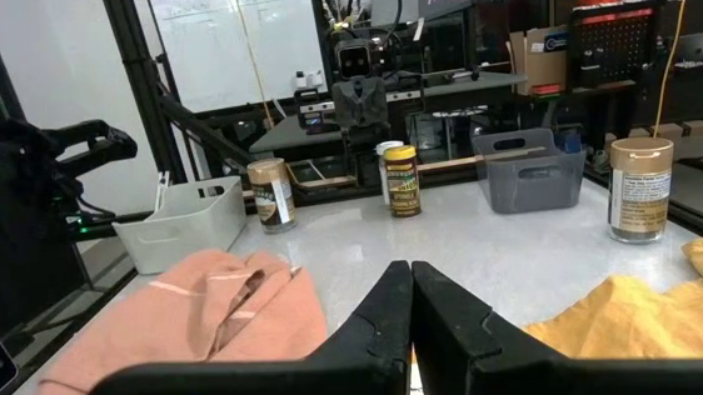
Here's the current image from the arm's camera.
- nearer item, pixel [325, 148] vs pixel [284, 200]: Pixel [284, 200].
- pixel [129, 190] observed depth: 345.7 cm.
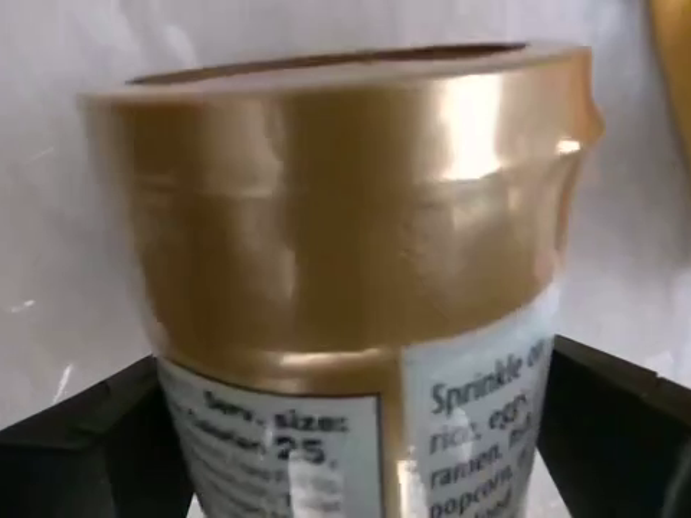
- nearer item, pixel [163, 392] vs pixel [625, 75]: Pixel [163, 392].
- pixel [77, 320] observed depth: 10.8 cm.
